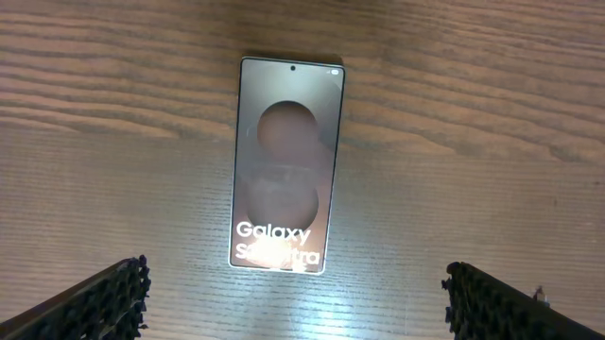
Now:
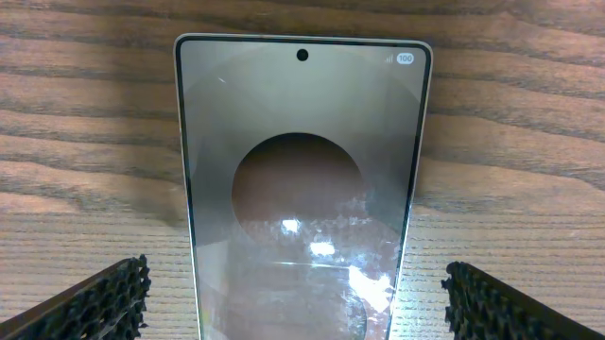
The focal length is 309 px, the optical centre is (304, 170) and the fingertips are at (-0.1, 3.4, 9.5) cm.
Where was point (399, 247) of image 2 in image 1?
[334, 160]
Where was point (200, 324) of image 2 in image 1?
[232, 205]
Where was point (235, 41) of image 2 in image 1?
[266, 60]
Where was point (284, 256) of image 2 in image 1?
[279, 162]
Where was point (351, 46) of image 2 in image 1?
[312, 66]
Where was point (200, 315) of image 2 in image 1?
[235, 200]
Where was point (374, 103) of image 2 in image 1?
[322, 91]
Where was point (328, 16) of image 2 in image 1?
[305, 53]
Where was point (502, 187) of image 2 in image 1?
[385, 137]
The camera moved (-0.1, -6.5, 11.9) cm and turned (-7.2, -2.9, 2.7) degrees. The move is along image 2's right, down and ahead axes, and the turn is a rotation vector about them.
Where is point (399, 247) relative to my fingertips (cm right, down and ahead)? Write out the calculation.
Match in image 1: (334, 160)
Lens distortion: small
Corrected for the turn = (334, 160) rotated by (7.2, 2.9, -2.7) degrees = (349, 119)
Shift in y = 119 − 247 = -128 px
Pixels from centre = 119 − 170 = -51 px
Depth = (focal length × move down − pixels from centre × move ahead) ÷ shift = (309 × (-6.5) − (-51) × 11.9) ÷ (-128) = (-2008.5 − (-606.9)) ÷ (-128) = -1401.6 ÷ (-128) = 10.9 cm
Right of the camera = (x − centre x) × depth ÷ focal length = (399 − 304) × 10.9 ÷ 309 = 3.4 cm
Down from the camera = (y − centre y) × depth ÷ focal length = (247 − 170) × 10.9 ÷ 309 = 2.7 cm
From the fingertips = (right, down, depth) − fingertips = (3.4, 2.7, 10.9) − (-0.1, 3.4, 9.5) = (3.5, -0.7, 1.4) cm
Between the fingers? no
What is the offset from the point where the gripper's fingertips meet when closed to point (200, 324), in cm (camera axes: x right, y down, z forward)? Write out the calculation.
Match in image 1: (232, 205)
Lens distortion: small
Corrected for the turn = (232, 205) rotated by (7.2, 2.9, -2.7) degrees = (250, 169)
Shift in y = 169 − 324 = -155 px
Pixels from centre = 169 − 170 = -1 px
Depth = (focal length × move down − pixels from centre × move ahead) ÷ shift = (309 × (-6.5) − (-1) × 11.9) ÷ (-155) = (-2008.5 − (-11.9)) ÷ (-155) = -1996.6 ÷ (-155) = 12.9 cm
Right of the camera = (x − centre x) × depth ÷ focal length = (200 − 304) × 12.9 ÷ 309 = -4.3 cm
Down from the camera = (y − centre y) × depth ÷ focal length = (324 − 170) × 12.9 ÷ 309 = 6.4 cm
From the fingertips = (right, down, depth) − fingertips = (-4.3, 6.4, 12.9) − (-0.1, 3.4, 9.5) = (-4.2, 3.0, 3.4) cm
Between the fingers? no
